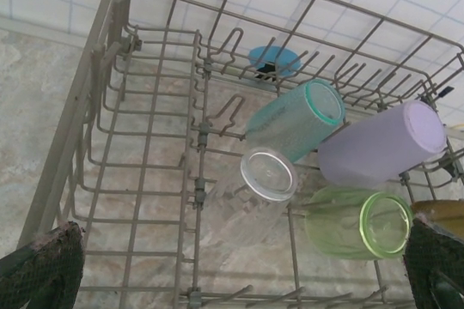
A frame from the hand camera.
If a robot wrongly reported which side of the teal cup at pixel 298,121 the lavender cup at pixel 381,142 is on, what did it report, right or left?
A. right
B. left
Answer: B. left
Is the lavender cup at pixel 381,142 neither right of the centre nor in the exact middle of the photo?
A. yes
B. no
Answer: B. no
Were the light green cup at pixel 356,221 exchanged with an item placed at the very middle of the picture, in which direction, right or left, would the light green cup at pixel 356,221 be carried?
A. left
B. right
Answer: A. left
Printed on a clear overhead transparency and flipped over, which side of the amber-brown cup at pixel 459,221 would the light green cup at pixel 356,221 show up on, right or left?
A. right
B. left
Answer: A. right
